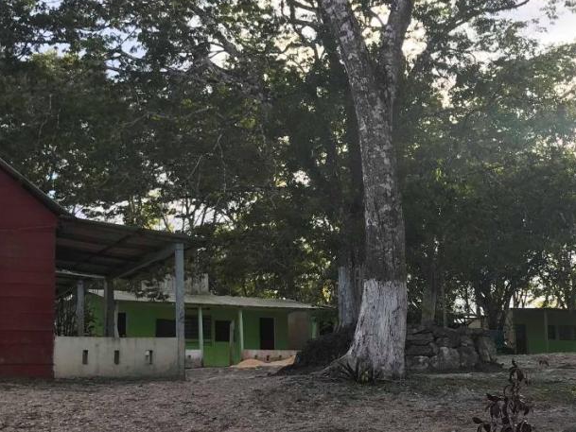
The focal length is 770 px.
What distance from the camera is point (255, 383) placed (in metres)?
13.1

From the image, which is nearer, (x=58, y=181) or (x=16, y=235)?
(x=16, y=235)

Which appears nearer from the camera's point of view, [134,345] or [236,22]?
[134,345]

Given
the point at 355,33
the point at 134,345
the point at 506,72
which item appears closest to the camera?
the point at 355,33

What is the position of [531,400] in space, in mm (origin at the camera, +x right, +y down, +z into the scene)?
(3461, 2620, 10522)

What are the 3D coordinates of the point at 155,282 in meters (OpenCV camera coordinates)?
(-4.81, 2.51, 29.62)

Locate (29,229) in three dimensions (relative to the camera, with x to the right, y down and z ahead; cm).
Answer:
(-493, 32, 1603)

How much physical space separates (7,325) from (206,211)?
43.7 feet

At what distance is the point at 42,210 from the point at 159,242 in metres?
2.28

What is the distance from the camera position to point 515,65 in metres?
20.6

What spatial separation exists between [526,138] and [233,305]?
13891mm

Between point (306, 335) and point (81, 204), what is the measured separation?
17.1 meters

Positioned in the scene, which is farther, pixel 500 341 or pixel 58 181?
pixel 500 341

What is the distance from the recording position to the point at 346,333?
55.8 ft

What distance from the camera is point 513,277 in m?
35.4

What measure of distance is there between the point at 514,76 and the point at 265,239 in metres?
10.1

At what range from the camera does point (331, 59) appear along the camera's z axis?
64.0 ft

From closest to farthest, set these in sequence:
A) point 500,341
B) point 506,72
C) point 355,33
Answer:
1. point 355,33
2. point 506,72
3. point 500,341

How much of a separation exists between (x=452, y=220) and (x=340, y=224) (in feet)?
23.5

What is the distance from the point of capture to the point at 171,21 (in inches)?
778

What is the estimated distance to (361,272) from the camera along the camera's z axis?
18622 mm

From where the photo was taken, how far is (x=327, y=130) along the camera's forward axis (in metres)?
18.9

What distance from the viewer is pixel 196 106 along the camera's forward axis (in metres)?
19.8
